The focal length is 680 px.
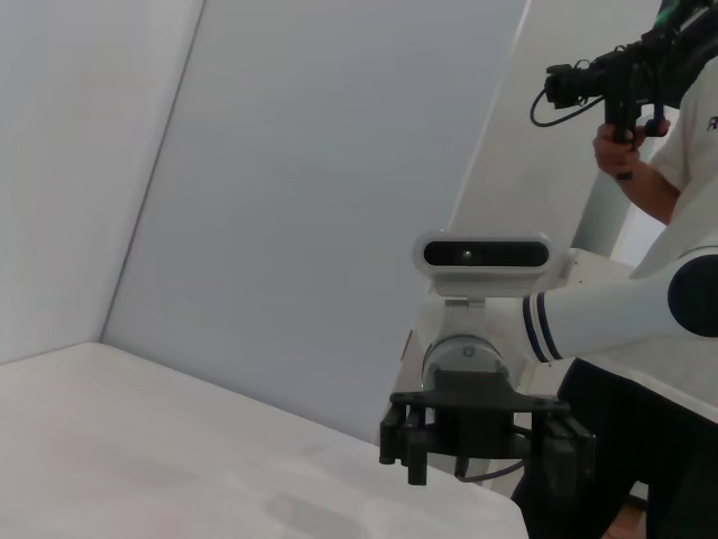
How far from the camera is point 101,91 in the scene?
0.732m

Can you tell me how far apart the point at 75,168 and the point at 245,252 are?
244 mm

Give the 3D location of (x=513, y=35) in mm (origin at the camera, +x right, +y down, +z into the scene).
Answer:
(198, -292, 846)

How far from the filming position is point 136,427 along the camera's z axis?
70.1 cm

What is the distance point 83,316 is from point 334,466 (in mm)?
374

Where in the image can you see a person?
[698, 168]

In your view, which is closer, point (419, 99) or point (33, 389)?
point (33, 389)

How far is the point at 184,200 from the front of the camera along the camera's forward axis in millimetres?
912

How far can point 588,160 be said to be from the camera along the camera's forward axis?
175.8 centimetres

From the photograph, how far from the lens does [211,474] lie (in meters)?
0.653

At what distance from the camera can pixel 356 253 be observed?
2.929ft

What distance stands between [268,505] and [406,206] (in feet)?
1.366

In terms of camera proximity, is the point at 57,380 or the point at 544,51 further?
the point at 544,51

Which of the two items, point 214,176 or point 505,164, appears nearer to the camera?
point 214,176

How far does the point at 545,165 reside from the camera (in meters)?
1.769

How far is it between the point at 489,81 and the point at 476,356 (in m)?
0.451

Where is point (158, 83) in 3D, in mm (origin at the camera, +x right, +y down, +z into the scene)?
(-236, -231, 840)

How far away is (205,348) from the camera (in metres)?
0.922
